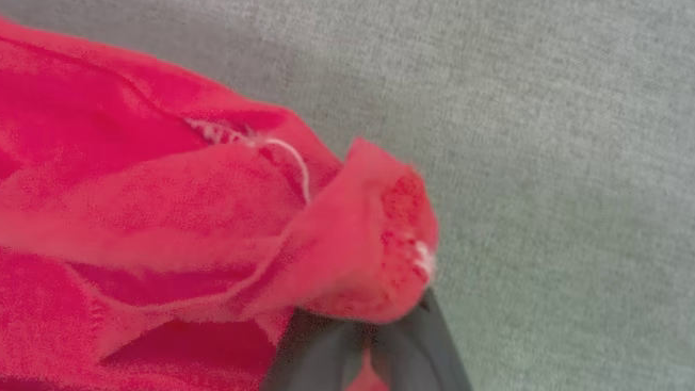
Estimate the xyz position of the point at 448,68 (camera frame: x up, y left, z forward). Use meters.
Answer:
(0.039, -0.031, 0.157)

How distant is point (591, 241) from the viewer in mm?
153

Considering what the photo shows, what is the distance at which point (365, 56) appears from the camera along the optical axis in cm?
15.8

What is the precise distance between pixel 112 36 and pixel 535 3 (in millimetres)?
133

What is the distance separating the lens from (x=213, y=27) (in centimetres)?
16.0

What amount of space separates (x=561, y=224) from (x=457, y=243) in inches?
1.21

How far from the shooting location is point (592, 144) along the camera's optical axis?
155mm

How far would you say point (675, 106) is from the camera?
0.16m

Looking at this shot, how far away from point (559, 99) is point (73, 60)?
0.14 m

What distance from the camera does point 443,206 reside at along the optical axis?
6.08 inches

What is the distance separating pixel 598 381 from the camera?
15.2 centimetres

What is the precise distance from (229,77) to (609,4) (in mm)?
122

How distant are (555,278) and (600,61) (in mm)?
68

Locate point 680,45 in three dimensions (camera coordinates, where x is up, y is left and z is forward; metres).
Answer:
(0.047, -0.105, 0.157)

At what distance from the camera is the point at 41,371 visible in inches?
5.83

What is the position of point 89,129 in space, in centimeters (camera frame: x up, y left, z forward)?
(1.8, 6.9, 14.0)

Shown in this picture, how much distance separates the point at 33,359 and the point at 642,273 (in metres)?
0.17

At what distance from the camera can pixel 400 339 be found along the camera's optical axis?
7.3 cm
